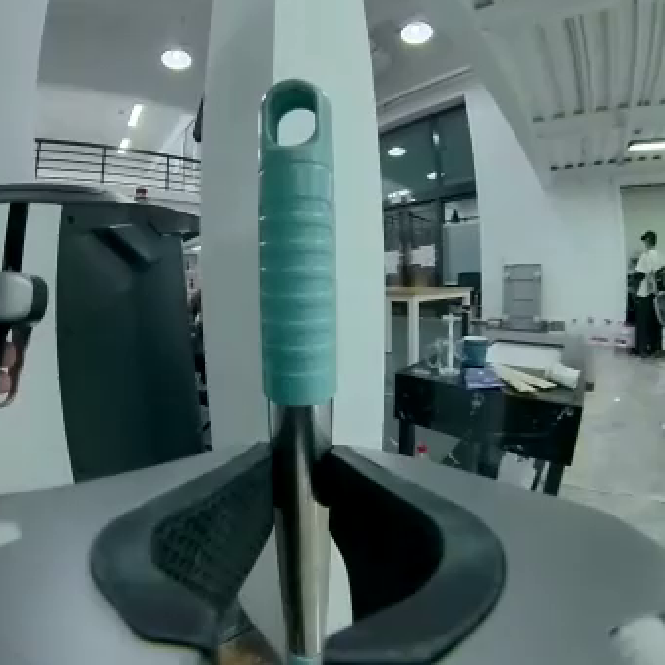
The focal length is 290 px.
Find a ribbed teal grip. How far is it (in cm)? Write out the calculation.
Location: (294, 203)
Opposite edges: (261, 244), (334, 243)
Size in pixels = sqrt((334 - 261)^2 + (244 - 243)^2) = 73 px
Real size ≈ 2.5 cm
Distance from the camera = focal length * real size / size in pixels = 290 * 2.5 / 73 = 9.9 cm
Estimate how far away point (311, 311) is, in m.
0.096
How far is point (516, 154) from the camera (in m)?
4.215
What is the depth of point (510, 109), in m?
2.092
